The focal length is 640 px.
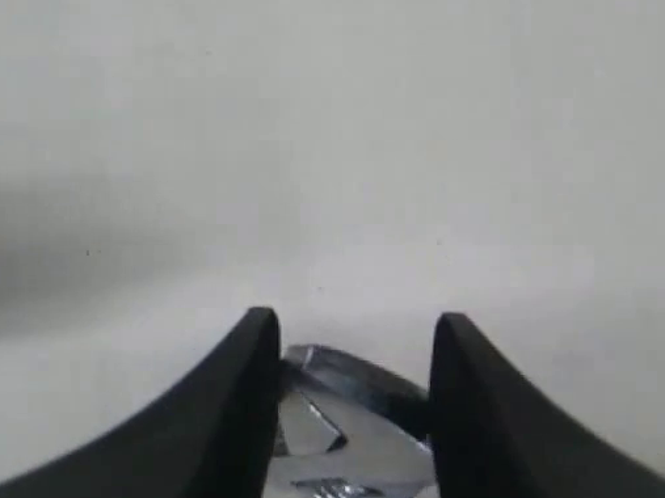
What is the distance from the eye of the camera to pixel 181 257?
269mm

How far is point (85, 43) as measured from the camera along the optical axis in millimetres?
276

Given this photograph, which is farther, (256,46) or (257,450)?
(256,46)

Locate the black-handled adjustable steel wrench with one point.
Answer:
[346,440]

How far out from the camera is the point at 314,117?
0.913ft

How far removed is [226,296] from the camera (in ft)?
0.880

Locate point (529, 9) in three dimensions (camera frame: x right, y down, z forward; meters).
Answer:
(0.089, -0.109, 0.286)

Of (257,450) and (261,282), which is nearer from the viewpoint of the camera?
(257,450)

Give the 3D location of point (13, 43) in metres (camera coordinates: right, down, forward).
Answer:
(-0.136, -0.088, 0.274)

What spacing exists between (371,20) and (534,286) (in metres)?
0.137

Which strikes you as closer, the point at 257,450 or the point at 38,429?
the point at 257,450

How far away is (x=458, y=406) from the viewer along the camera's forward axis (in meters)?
0.103

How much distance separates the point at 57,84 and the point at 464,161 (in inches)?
6.99

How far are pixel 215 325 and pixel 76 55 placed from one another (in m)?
0.130

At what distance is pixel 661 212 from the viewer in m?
0.280

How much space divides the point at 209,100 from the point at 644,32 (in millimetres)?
198

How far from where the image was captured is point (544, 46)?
11.21 inches

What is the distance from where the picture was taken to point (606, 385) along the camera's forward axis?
0.272 meters
